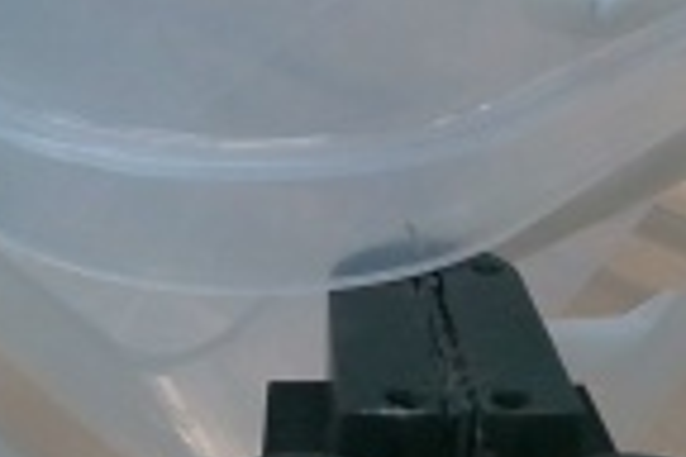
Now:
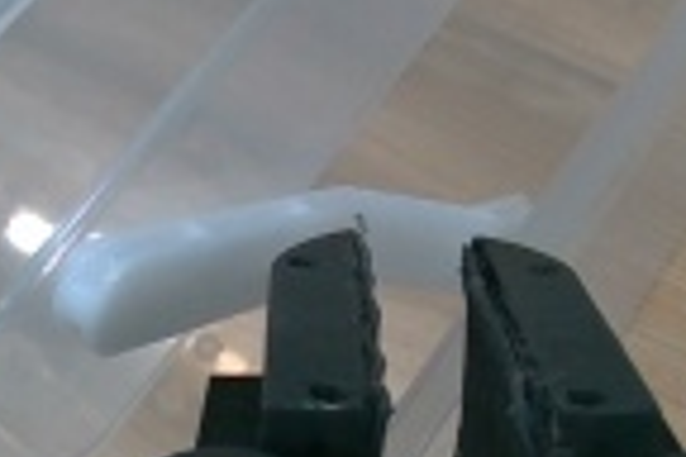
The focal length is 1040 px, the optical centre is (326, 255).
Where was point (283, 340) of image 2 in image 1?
on the gripper
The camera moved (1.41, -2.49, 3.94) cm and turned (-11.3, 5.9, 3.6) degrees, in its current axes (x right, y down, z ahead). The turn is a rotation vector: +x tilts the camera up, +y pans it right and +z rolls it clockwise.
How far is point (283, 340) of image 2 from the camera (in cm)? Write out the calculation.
In image 1: it moves with the camera, so can't triangulate
Depth ≈ 8.7 cm
